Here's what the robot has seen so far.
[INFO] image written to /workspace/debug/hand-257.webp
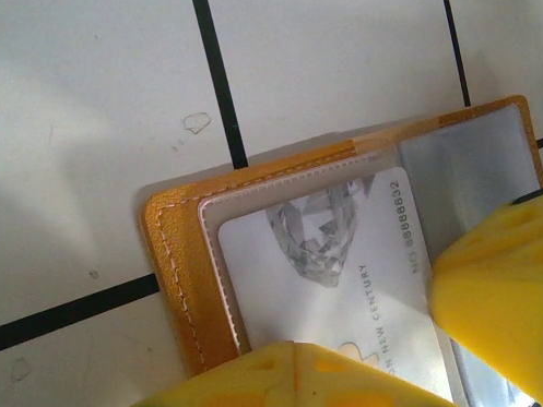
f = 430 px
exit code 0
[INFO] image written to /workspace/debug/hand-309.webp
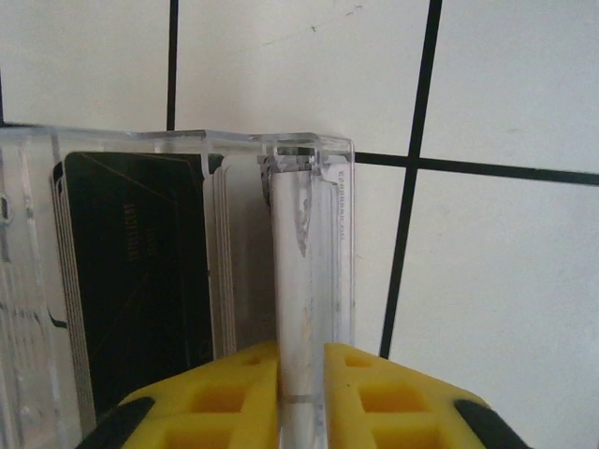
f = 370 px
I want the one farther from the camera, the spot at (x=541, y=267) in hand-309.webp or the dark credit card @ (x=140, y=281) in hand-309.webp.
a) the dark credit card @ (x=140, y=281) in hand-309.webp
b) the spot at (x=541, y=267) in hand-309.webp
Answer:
b
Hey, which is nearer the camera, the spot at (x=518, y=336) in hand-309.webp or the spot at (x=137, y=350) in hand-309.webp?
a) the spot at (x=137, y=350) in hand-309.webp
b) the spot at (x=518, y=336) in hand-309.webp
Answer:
a
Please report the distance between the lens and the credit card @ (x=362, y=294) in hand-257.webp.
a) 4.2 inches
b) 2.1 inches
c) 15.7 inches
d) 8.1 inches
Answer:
a
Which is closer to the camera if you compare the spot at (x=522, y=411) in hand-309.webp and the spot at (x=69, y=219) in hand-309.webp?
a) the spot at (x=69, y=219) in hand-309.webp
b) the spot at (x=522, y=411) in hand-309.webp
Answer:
a
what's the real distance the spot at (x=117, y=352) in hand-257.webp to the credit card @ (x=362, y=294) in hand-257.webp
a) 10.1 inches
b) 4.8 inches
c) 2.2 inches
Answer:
c
